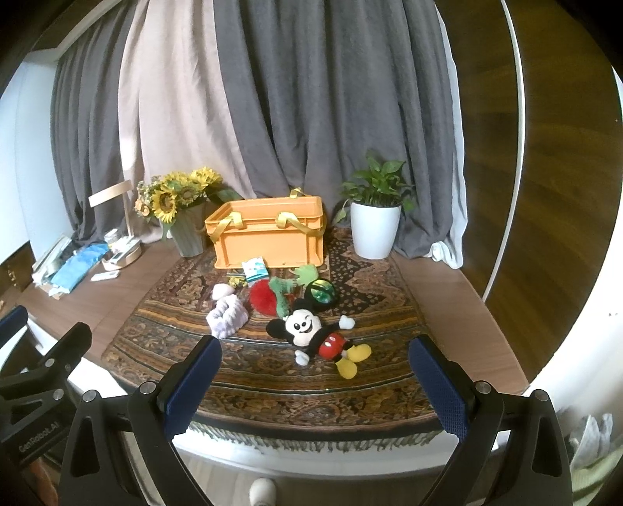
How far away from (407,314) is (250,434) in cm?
35.9

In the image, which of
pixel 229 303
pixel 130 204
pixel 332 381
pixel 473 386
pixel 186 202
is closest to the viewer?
pixel 473 386

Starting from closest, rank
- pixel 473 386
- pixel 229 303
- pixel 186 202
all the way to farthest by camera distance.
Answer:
pixel 473 386, pixel 229 303, pixel 186 202

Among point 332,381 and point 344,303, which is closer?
point 332,381

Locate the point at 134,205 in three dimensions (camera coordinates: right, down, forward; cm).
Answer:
(-74.2, -25.8, 75.8)

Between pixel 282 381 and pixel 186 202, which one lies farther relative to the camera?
pixel 186 202

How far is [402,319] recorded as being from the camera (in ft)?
1.447

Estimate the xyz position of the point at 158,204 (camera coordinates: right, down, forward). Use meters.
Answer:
(-0.425, -0.171, 0.536)

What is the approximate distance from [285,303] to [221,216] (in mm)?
339

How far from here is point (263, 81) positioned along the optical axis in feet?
1.764

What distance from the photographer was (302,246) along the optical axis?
1.923 ft

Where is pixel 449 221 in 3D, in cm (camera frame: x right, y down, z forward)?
(36.8, -12.8, 57.4)

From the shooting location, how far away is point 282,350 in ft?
1.278

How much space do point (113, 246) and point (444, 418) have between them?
104.0 centimetres

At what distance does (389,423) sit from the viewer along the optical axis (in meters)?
0.264

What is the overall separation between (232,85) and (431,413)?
3.066 feet

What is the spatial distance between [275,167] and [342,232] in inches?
11.66

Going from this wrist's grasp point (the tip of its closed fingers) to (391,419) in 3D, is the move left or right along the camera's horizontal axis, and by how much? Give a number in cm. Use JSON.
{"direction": "right", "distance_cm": 10.3}

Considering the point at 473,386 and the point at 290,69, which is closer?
the point at 473,386

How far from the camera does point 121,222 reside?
0.826 m

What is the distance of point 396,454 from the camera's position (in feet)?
0.744

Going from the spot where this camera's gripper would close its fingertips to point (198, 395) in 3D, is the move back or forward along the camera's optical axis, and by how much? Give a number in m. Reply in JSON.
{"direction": "back", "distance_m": 0.052}

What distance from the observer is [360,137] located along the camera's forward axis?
0.612 m

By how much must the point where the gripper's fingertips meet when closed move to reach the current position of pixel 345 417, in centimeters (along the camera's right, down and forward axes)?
(4.0, 16.6, 15.0)

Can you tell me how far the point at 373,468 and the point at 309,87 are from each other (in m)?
0.811

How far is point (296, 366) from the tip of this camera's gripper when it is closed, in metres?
0.260

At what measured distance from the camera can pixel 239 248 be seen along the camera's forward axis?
59.0cm
